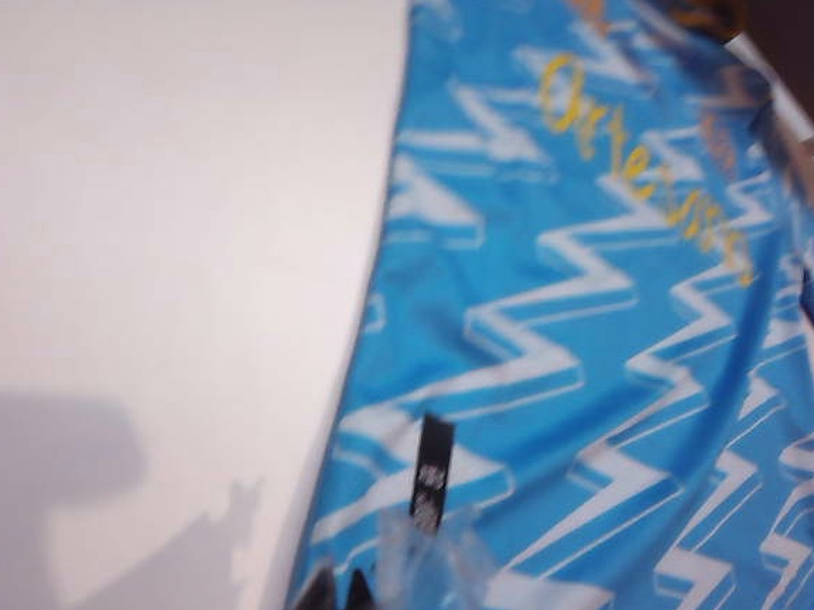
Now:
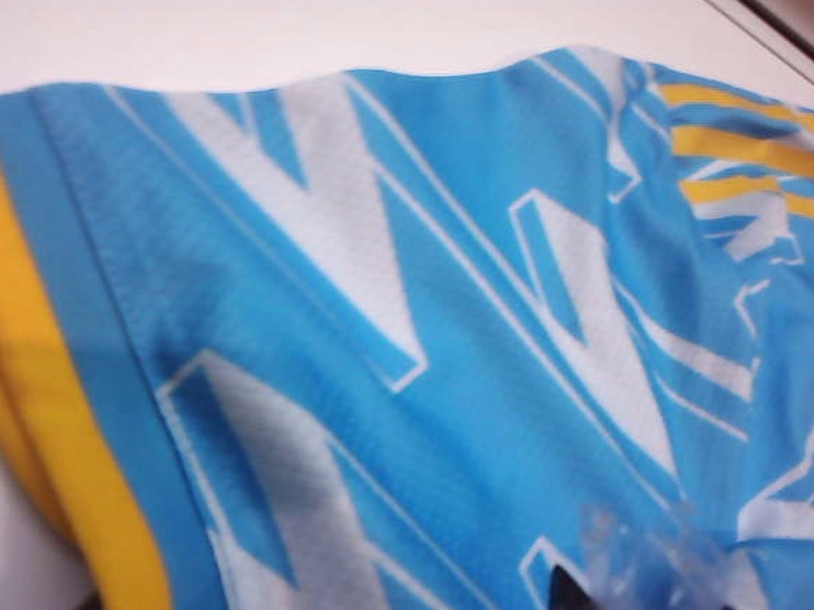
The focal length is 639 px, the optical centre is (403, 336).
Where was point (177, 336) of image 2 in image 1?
out of view
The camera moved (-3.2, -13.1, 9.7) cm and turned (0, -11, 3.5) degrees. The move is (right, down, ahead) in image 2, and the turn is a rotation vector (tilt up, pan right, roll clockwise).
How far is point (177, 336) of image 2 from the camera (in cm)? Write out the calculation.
Match in image 1: out of view, so can't triangulate
Depth by eye ≈ 11.5 cm
